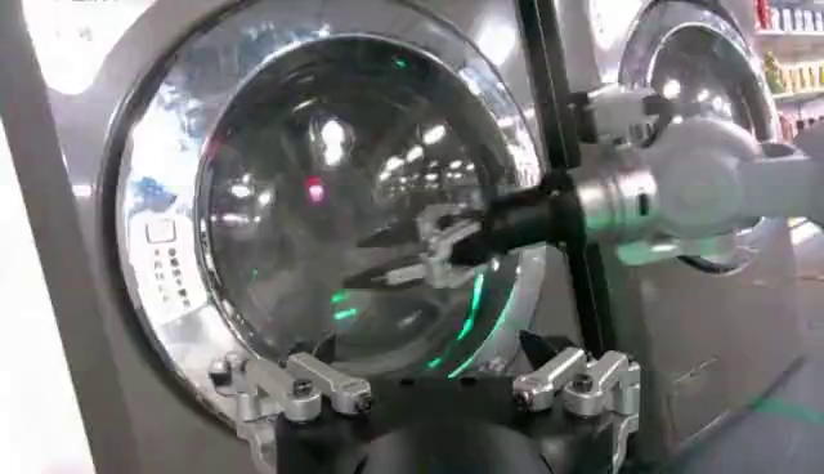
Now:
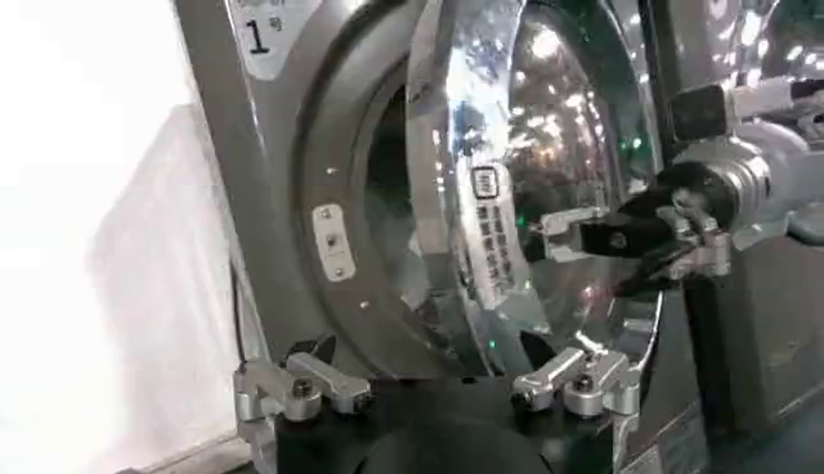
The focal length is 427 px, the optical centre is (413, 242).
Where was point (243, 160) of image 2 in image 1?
[46, 175]
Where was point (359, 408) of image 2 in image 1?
on the gripper
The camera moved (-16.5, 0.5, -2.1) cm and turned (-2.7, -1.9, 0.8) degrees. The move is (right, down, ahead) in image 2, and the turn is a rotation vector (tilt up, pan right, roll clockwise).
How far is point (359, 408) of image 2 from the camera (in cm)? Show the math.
Match in image 1: it moves with the camera, so can't triangulate
Depth by eye ≈ 17.8 cm
